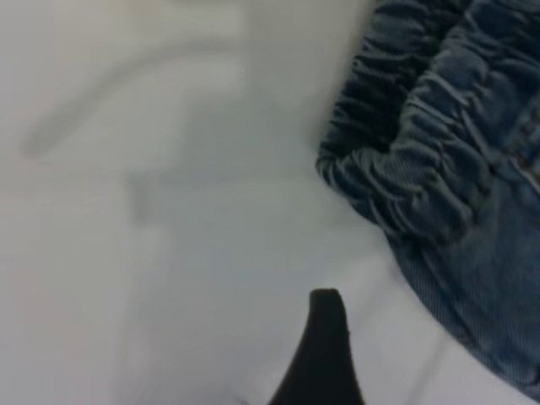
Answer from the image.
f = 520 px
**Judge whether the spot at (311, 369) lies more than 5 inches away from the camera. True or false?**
false

